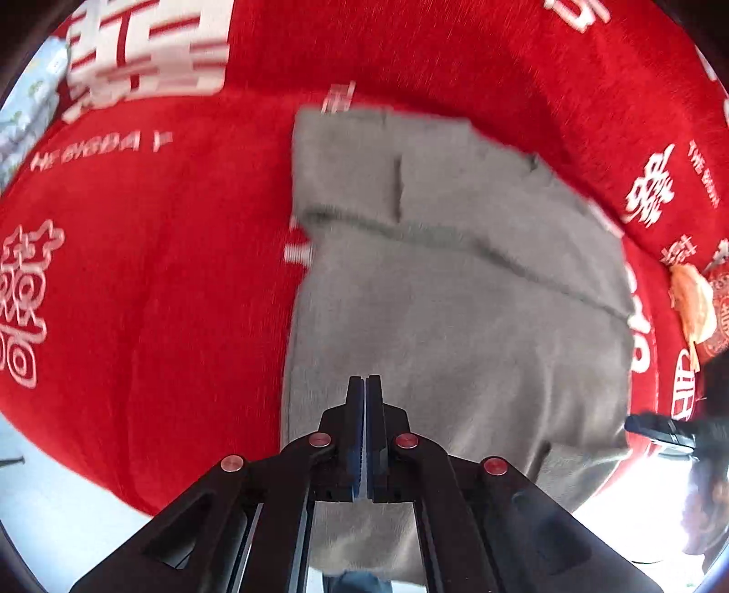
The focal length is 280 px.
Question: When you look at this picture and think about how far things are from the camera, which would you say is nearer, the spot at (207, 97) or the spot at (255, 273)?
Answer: The spot at (255, 273) is closer.

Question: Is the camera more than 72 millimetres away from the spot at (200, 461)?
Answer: yes

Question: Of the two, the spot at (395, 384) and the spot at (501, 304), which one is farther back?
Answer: I'd go with the spot at (501, 304).

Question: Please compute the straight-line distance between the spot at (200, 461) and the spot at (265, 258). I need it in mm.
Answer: Just about 153 millimetres.

